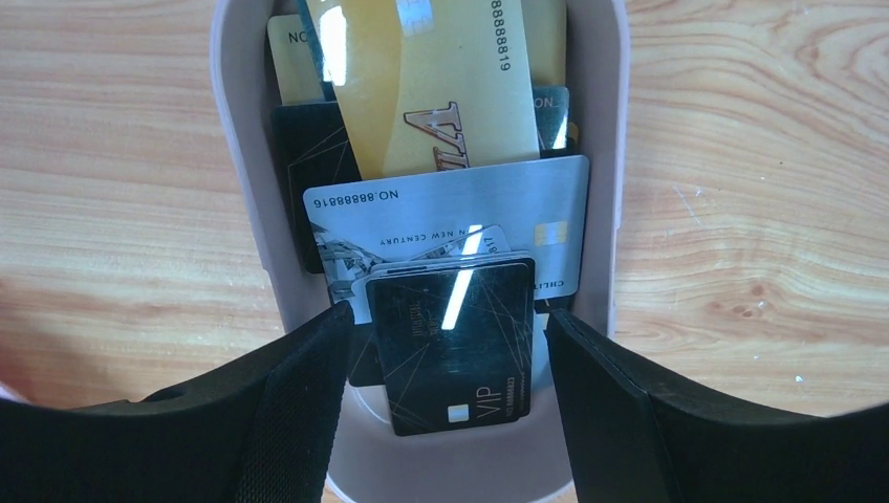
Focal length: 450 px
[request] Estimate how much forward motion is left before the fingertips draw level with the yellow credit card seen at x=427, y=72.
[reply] 3.6 centimeters.
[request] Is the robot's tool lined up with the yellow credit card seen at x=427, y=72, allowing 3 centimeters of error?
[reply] No.
